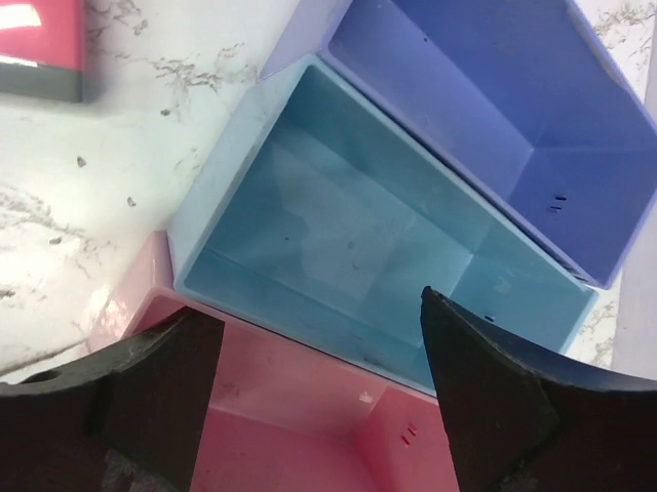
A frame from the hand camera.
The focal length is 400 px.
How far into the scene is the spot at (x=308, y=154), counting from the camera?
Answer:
7.3 inches.
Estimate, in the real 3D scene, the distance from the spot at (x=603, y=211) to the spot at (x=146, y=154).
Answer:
8.1 inches.
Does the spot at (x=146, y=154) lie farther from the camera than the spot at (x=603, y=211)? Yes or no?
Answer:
No.
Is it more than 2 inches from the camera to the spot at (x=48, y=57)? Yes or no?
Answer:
Yes.
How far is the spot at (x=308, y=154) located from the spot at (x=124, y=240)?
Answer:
3.5 inches.
